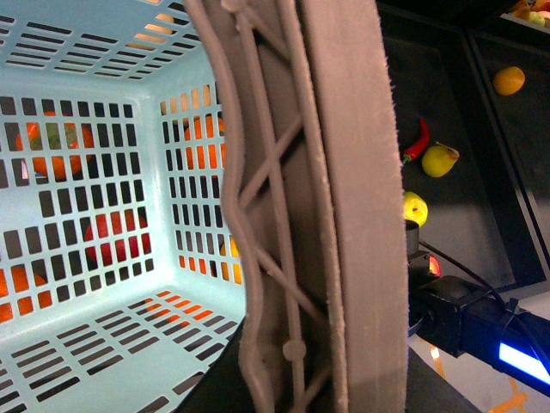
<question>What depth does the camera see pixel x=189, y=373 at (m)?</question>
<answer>About 0.234 meters from the camera.</answer>
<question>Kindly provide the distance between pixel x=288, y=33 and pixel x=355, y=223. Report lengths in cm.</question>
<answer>They're about 3.8 centimeters apart.</answer>
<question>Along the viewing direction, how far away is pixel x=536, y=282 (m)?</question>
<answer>Looks like 0.793 meters.</answer>
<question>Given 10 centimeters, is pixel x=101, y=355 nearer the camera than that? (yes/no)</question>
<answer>no</answer>
